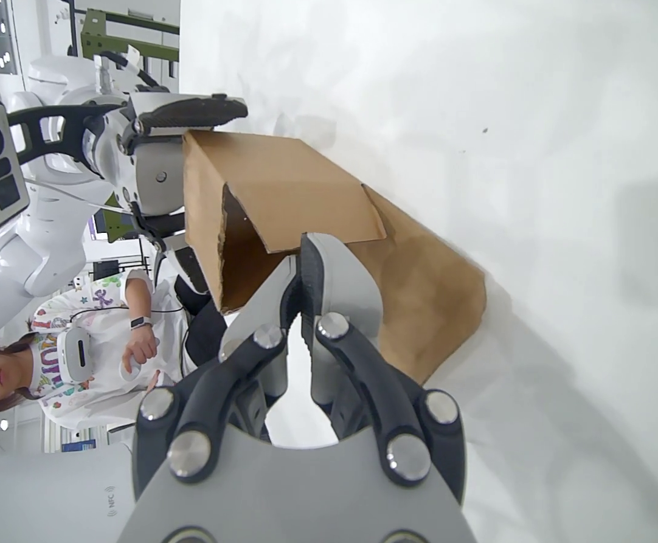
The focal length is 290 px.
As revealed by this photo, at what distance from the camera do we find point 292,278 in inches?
4.31

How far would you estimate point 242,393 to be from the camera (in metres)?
0.073

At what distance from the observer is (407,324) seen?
149 millimetres

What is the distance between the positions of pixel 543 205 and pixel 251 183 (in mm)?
117

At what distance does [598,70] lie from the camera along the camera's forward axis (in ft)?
0.250

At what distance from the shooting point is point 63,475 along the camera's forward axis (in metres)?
0.364

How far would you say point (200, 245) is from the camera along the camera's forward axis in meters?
0.172

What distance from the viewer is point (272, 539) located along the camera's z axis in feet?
0.154

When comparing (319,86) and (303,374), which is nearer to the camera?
(319,86)

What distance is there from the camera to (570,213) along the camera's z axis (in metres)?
0.091

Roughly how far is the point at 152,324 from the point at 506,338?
0.970m

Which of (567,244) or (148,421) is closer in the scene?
(148,421)

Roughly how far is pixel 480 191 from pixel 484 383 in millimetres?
81

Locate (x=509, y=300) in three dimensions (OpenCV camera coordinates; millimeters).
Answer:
(68, 11, 112)

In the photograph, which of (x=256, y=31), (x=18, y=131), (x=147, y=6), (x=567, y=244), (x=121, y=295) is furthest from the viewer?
(x=147, y=6)

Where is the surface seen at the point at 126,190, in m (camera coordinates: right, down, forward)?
(-0.152, -0.061, 0.200)

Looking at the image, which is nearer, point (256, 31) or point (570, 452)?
point (570, 452)

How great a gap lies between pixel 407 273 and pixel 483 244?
0.039m

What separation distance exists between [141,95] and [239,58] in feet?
0.535

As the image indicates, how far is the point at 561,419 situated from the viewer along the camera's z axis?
10.4cm

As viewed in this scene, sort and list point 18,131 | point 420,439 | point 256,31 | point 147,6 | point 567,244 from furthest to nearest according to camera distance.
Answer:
1. point 147,6
2. point 256,31
3. point 18,131
4. point 567,244
5. point 420,439

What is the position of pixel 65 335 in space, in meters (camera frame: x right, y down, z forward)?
(-0.736, 0.182, 0.743)

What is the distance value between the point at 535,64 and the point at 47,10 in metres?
7.473
